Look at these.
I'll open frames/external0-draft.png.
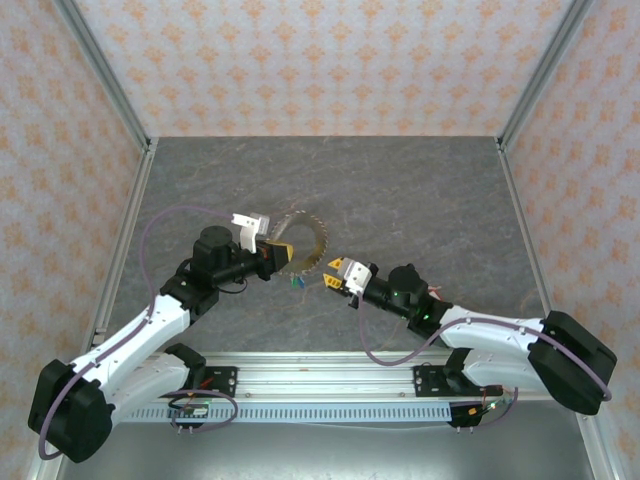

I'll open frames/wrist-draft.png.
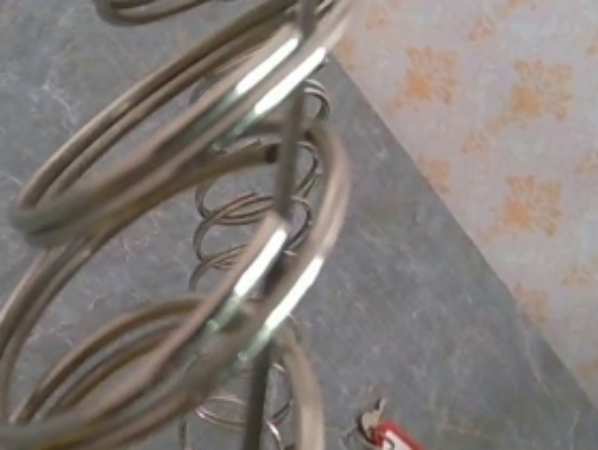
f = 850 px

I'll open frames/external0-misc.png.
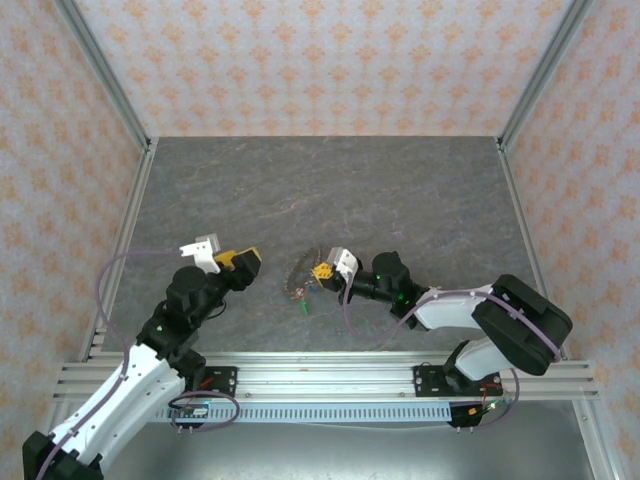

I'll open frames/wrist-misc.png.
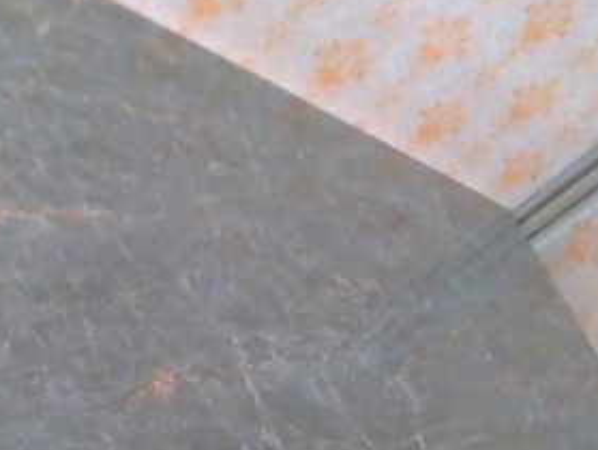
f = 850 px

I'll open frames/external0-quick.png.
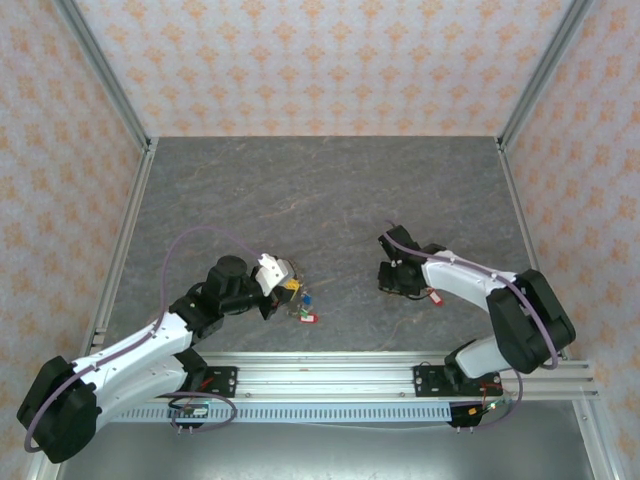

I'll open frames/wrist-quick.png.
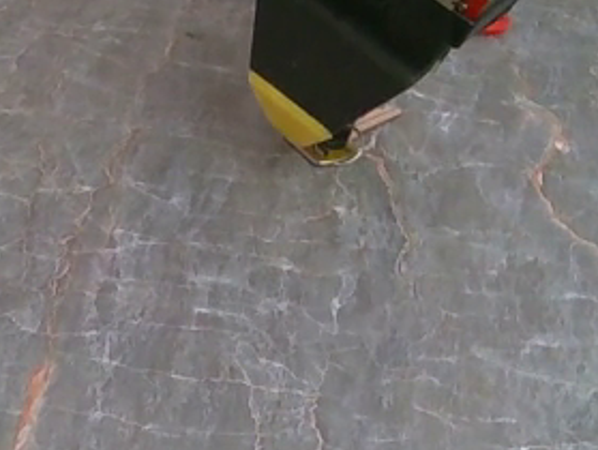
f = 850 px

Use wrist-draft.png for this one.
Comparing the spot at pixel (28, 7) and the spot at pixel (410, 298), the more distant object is the spot at pixel (410, 298).
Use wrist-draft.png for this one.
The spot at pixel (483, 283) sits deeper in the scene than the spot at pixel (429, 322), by 0.10 m.
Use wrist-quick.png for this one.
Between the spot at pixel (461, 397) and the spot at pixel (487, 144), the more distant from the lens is the spot at pixel (487, 144).
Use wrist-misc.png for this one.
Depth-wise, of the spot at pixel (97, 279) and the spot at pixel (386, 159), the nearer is the spot at pixel (97, 279).
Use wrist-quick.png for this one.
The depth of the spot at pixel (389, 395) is 0.26 m.
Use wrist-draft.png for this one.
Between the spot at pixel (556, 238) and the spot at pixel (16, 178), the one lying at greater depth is the spot at pixel (556, 238).
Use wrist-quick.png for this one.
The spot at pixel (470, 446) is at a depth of 0.26 m.
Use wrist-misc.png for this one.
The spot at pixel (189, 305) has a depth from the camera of 0.44 m.
